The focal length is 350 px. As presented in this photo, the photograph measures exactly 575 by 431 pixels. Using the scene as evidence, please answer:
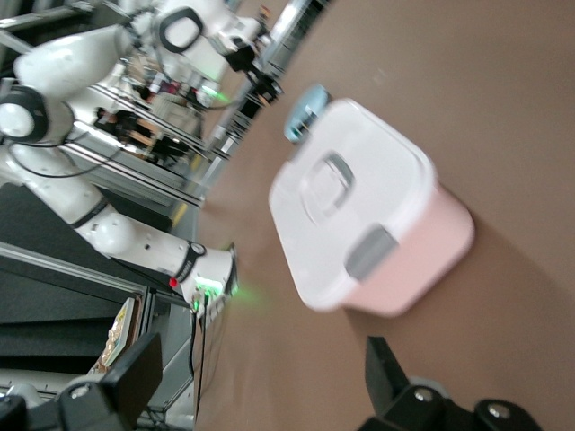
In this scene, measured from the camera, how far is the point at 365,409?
0.484 metres

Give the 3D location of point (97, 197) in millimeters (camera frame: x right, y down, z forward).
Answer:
(-476, -47, 856)

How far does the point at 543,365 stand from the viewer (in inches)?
13.47

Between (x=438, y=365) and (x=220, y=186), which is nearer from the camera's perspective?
(x=438, y=365)

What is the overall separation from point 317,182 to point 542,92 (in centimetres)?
32.6

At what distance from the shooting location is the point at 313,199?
52.5 centimetres

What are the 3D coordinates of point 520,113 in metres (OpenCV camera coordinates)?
(0.320, -0.143, 0.477)

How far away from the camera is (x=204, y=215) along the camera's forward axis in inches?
59.91

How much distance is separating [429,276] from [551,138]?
227 mm

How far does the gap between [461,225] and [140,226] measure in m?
0.811

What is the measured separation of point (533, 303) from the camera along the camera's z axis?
371 millimetres

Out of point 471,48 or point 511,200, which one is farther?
point 471,48

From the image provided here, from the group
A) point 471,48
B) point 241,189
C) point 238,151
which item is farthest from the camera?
point 238,151

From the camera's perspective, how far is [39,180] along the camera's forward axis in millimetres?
770

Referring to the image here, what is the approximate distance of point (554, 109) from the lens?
0.440 m

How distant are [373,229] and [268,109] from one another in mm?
1119

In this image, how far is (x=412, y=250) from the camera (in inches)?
15.64

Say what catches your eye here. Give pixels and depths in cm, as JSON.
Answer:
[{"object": "box", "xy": [360, 206], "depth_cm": 42.6}]
